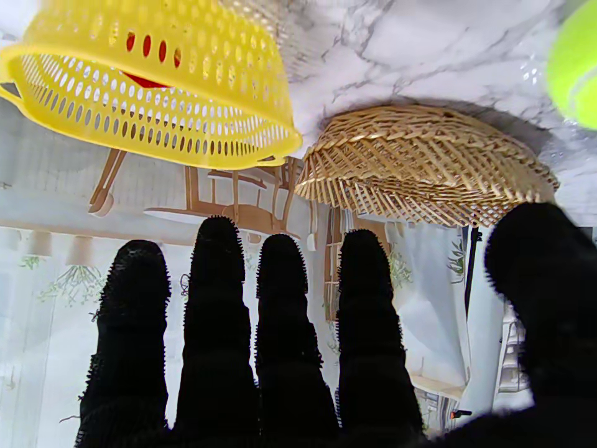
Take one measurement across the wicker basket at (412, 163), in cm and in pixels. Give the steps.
Real size ≈ 25.3 cm
Edges: (310, 148), (558, 184)
Apparent size = √((558 - 310)² + (184 - 148)²) = 251 px
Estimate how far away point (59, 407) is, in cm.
52.5
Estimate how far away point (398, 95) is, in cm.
28.2
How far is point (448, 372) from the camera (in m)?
1.22
